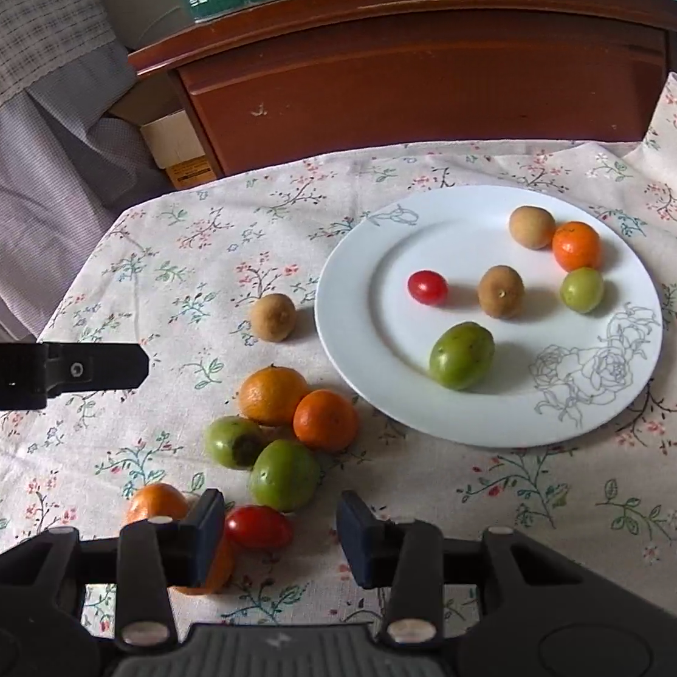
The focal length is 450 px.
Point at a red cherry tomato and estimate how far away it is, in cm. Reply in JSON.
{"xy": [254, 527], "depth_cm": 19.0}
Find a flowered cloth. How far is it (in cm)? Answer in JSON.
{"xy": [660, 499], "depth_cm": 14.3}
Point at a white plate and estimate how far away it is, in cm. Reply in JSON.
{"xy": [565, 371], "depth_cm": 19.4}
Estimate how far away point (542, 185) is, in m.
0.280
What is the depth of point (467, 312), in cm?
23.4
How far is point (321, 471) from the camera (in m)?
0.210
